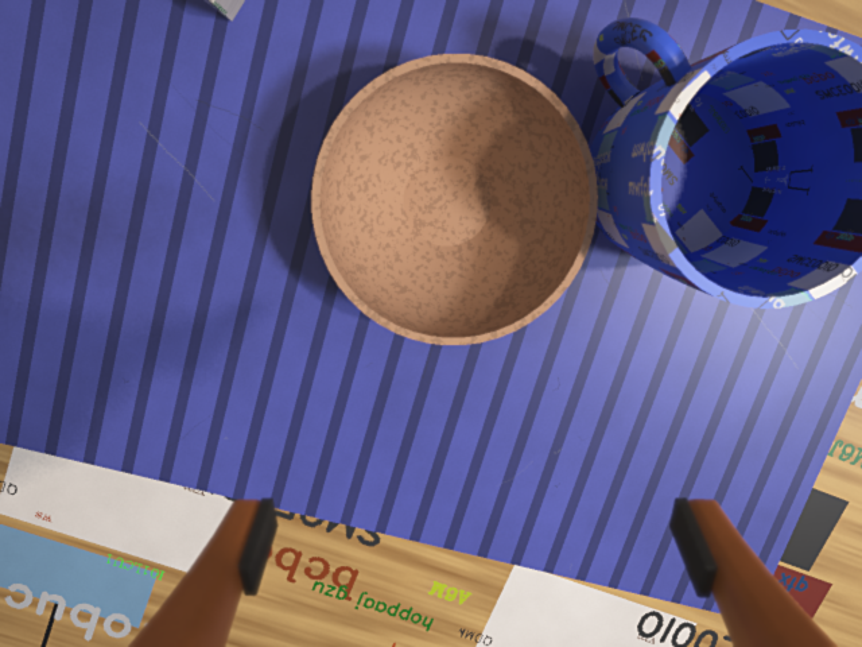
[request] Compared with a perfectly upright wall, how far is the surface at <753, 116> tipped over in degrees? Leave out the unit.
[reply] 5
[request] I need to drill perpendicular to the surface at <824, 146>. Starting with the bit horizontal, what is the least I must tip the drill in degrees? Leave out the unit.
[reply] 3
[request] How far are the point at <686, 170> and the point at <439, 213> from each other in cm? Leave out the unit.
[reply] 11.9
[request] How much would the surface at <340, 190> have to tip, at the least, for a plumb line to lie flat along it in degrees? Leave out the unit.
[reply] 30
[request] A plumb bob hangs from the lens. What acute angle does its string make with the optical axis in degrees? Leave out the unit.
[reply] 13
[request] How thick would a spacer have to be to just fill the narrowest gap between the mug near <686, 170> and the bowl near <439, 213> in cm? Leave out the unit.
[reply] 0.5
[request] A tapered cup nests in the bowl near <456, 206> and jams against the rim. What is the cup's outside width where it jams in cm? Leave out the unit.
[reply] 11.1
